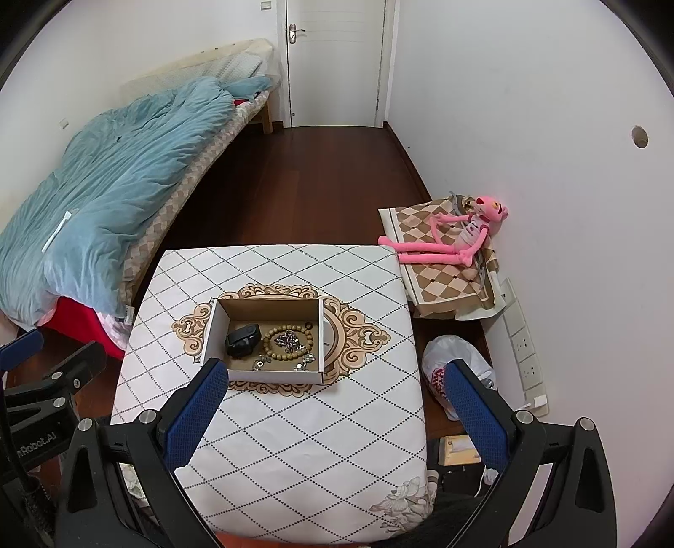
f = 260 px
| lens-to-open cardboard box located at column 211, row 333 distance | 378 mm |
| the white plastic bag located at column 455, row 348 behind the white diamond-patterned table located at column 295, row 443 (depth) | 433 mm |
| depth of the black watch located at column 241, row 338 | 386 mm |
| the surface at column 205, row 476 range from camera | 292 mm |
